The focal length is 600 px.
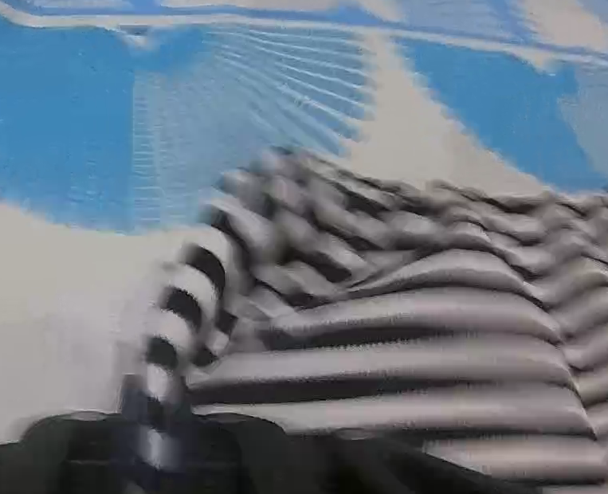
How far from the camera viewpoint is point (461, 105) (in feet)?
1.175

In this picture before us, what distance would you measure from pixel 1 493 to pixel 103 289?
15.7cm

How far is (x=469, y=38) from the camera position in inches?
16.26

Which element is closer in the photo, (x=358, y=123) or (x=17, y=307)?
(x=17, y=307)

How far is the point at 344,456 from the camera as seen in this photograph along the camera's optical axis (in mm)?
92

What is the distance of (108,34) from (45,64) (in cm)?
4.5

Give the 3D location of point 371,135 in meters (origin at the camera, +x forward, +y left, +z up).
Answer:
(0.316, -0.038, 0.060)

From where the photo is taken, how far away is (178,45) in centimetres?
31.9

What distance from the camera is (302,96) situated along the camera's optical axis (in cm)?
32.0

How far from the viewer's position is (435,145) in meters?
0.326

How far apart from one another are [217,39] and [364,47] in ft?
0.318

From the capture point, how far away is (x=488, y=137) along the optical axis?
1.136ft

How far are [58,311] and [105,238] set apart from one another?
0.127 ft

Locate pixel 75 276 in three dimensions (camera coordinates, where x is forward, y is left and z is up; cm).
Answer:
(21.9, 8.9, -1.2)

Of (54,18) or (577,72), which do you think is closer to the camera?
(54,18)

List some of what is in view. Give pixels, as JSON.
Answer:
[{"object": "black-and-white striped knit garment", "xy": [453, 319]}]

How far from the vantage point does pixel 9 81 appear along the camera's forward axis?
0.883ft

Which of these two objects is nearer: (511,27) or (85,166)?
(85,166)
